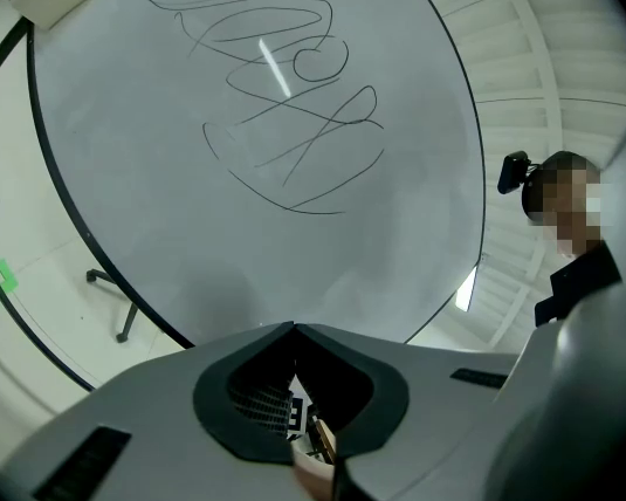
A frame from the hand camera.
Point (254, 235) has a depth from the camera of 21.7cm.
Point (438, 124) has a depth from the camera of 26.6cm.
Point (422, 167) has a depth from the camera of 28.5cm.
Point (398, 251) has a depth from the camera of 33.4cm.
Point (274, 163) has a depth from the camera of 18.7cm.
Point (281, 262) has a depth from the camera of 24.6cm.
Point (193, 173) is at a depth of 15.8cm.
The direct distance between point (281, 262) and point (193, 173) works out to 15.9cm.
